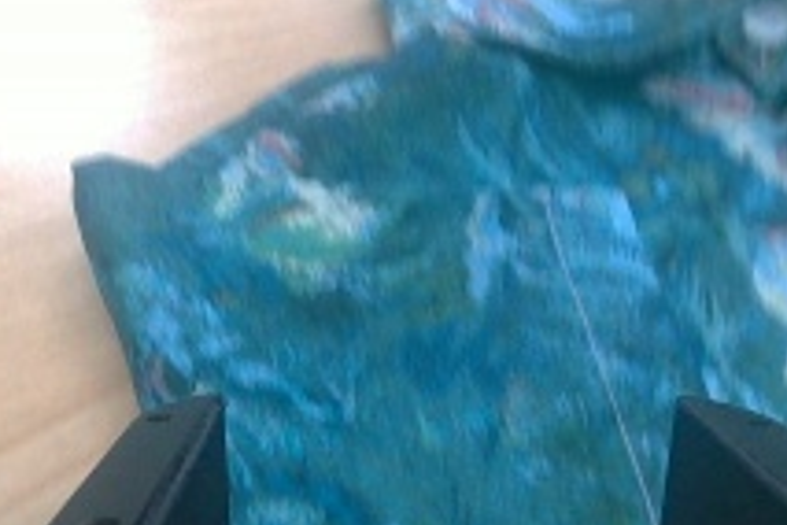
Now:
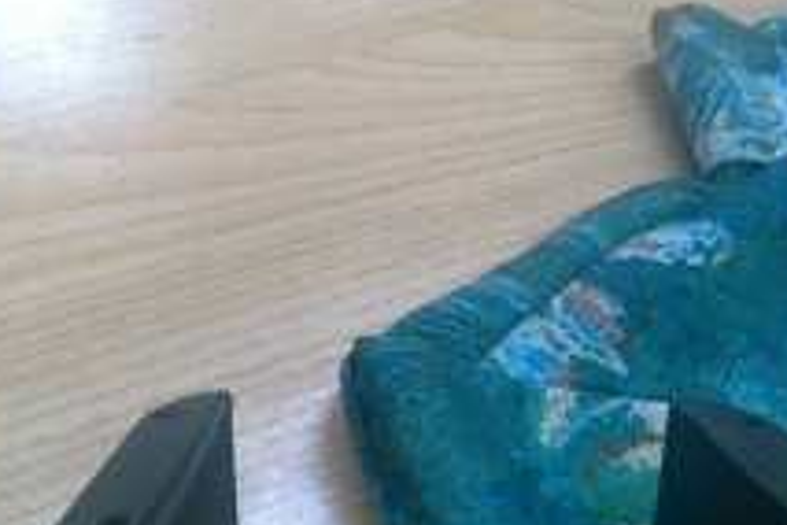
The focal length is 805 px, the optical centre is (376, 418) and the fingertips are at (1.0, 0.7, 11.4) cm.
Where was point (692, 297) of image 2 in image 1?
[353, 129]
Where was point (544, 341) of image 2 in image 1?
[242, 171]
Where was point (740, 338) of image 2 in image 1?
[401, 156]
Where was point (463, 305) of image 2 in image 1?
[184, 155]
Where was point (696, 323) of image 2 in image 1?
[360, 148]
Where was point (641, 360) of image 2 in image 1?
[318, 179]
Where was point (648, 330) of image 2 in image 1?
[320, 156]
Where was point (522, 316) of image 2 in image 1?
[224, 157]
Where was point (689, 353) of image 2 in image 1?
[358, 169]
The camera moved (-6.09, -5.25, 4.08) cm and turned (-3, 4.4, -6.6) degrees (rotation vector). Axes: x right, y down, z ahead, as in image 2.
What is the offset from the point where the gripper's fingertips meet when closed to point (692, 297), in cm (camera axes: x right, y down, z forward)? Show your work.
Match in image 1: (353, 129)
Lens distortion: small
Corrected for the turn = (353, 129) rotated by (3, -4.4, 6.6) degrees = (327, 75)
Parallax in x = 327 − 692 = -365 px
Pixels from centre = 327 − 376 = -49 px
Depth = (focal length × move right − pixels from centre × move ahead) ÷ parallax = (805 × (-6.09) − (-49) × 4.08) ÷ (-365) = (-4902.45 − (-199.92)) ÷ (-365) = -4702.53 ÷ (-365) = 12.9 cm
Right of the camera = (x − centre x) × depth ÷ focal length = (692 − 376) × 12.9 ÷ 805 = 5.1 cm
Down from the camera = (y − centre y) × depth ÷ focal length = (297 − 418) × 12.9 ÷ 805 = -1.9 cm
Offset = (right, down, depth) − fingertips = (5.1, -1.9, 12.9) − (1.0, 0.7, 11.4) = (4.1, -2.6, 1.5) cm
Is that point where the fingertips would close? no
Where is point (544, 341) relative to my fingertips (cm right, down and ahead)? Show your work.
Match in image 1: (242, 171)
Lens distortion: small
Corrected for the turn = (242, 171) rotated by (3, -4.4, 6.6) degrees = (208, 102)
Parallax in x = 208 − 544 = -336 px
Pixels from centre = 208 − 376 = -168 px
Depth = (focal length × move right − pixels from centre × move ahead) ÷ parallax = (805 × (-6.09) − (-168) × 4.08) ÷ (-336) = (-4902.45 − (-685.44)) ÷ (-336) = -4217.01 ÷ (-336) = 12.6 cm
Right of the camera = (x − centre x) × depth ÷ focal length = (544 − 376) × 12.6 ÷ 805 = 2.6 cm
Down from the camera = (y − centre y) × depth ÷ focal length = (341 − 418) × 12.6 ÷ 805 = -1.2 cm
Offset = (right, down, depth) − fingertips = (2.6, -1.2, 12.6) − (1.0, 0.7, 11.4) = (1.6, -1.9, 1.2) cm
Is that point where the fingertips would close? no
